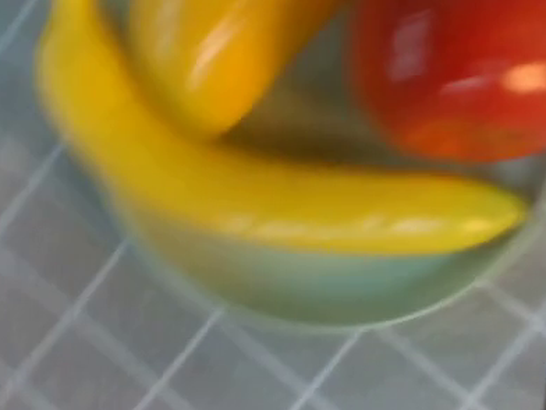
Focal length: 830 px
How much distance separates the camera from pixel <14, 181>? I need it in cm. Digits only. 32.5
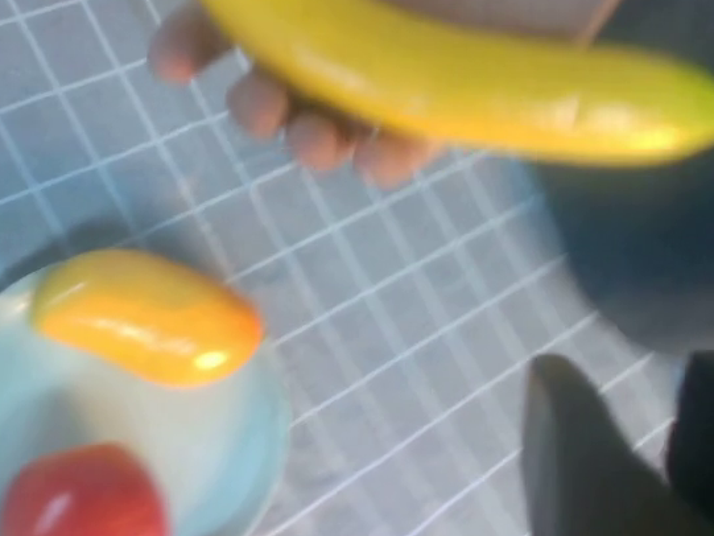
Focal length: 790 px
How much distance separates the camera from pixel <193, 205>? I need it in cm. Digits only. 47.1
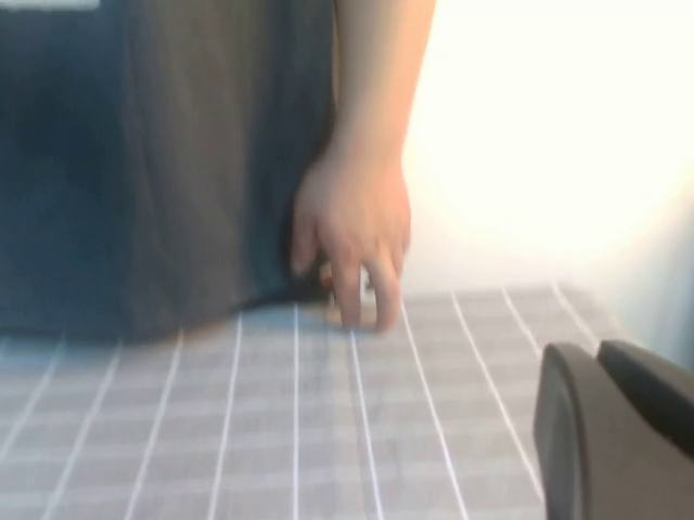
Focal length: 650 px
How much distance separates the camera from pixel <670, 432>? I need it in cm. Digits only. 8.0
